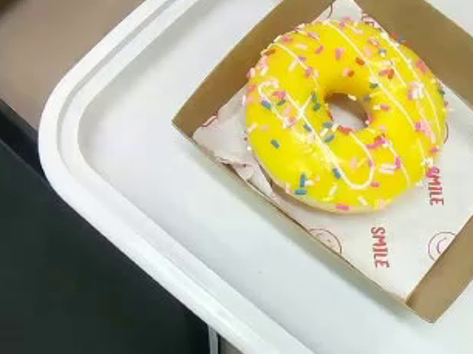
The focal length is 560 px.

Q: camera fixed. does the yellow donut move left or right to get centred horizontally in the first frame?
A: left
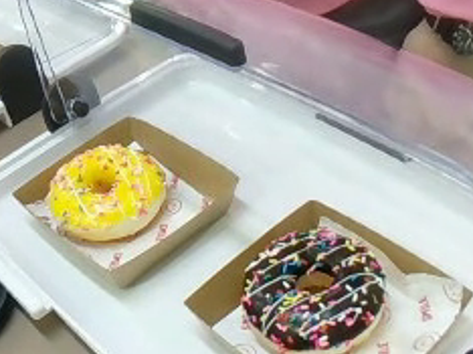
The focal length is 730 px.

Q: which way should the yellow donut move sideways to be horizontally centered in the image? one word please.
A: right
